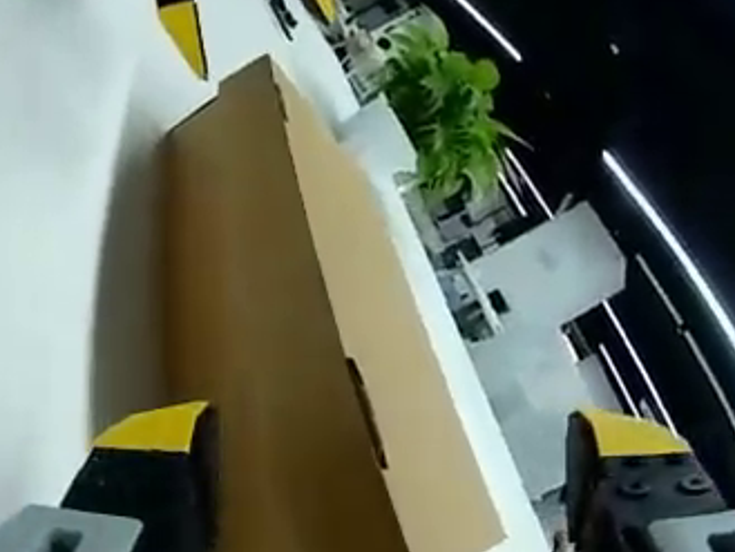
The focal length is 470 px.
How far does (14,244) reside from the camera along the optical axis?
0.147 meters

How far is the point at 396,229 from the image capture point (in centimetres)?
107.8

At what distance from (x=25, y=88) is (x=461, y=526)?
0.938 ft

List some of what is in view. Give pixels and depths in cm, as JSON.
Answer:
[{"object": "green plant", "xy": [447, 115], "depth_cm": 80.0}, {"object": "shoe box", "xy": [296, 354], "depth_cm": 16.8}]

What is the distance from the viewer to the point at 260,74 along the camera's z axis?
0.883 ft

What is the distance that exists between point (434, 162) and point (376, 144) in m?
0.114

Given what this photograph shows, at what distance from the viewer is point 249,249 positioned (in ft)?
0.669

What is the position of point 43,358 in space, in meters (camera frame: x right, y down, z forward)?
(-0.119, 0.036, 0.143)

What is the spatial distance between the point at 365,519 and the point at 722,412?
558.8cm

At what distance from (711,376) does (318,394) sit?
5378 millimetres

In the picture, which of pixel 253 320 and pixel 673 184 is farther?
pixel 673 184

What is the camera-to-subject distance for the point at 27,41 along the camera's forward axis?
0.596ft

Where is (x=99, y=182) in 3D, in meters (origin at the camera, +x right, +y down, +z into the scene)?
(-0.141, -0.045, 0.214)

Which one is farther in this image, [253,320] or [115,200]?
[115,200]

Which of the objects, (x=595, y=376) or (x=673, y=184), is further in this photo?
(x=595, y=376)

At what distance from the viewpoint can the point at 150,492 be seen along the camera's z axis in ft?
0.246

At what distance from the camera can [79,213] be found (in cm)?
19.2

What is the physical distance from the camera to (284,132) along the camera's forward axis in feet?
0.748
